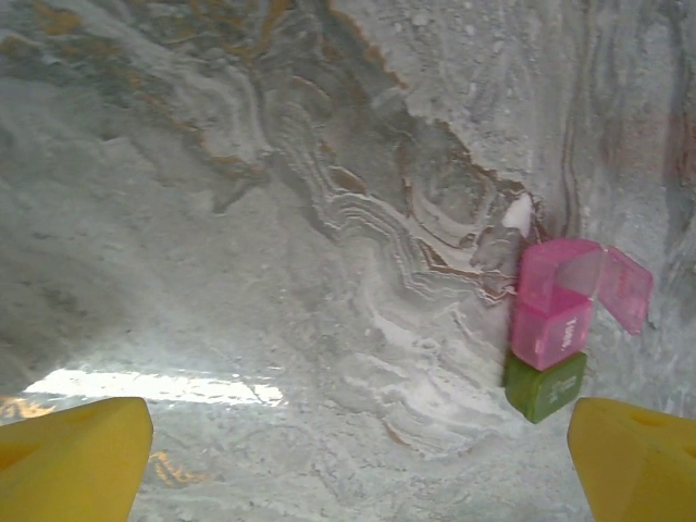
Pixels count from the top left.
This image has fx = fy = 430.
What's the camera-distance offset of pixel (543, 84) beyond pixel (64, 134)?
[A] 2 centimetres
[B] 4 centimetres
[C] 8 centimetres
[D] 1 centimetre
C
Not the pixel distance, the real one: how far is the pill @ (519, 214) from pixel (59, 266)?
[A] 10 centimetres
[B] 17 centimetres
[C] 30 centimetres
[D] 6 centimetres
B
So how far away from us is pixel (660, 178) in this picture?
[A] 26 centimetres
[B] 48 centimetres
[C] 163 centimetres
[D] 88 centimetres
A
